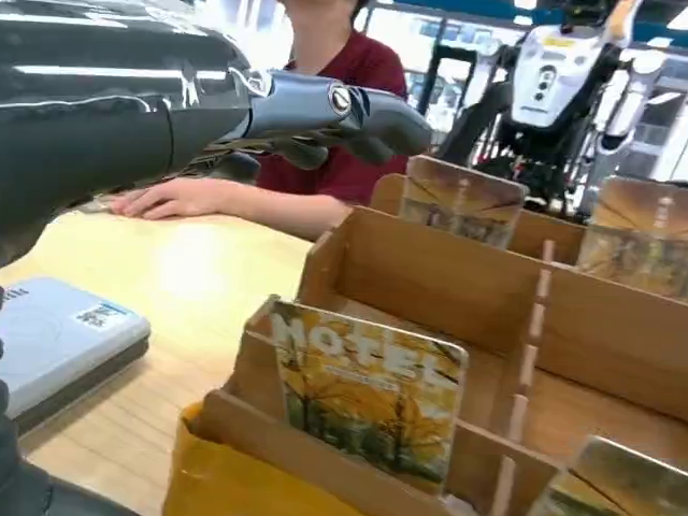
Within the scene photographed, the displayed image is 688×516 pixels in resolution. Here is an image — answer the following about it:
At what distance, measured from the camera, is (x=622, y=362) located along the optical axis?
21.3cm

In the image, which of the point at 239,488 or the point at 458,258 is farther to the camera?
the point at 458,258

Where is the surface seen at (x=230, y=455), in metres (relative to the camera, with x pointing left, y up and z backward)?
(0.037, -0.064, -0.147)

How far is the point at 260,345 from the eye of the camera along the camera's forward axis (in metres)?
0.168

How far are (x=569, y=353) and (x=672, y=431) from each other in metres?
0.051

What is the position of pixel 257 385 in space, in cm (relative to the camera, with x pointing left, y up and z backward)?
(3.3, -4.8, -17.2)

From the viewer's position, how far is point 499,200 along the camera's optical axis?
0.212 metres

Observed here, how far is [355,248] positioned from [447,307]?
0.185ft

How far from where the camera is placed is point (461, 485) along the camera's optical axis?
0.496 ft

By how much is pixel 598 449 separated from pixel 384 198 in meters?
0.172

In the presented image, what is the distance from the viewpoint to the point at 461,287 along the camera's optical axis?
23.2 cm

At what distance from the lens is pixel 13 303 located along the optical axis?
0.770 feet

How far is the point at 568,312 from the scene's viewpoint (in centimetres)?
21.6

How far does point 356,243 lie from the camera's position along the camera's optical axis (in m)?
0.245

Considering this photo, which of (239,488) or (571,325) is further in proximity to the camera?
(571,325)

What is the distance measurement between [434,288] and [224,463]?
13.4 cm

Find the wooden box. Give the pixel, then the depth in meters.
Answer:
(413, 270), 0.238 meters

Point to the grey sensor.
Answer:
(58, 339)
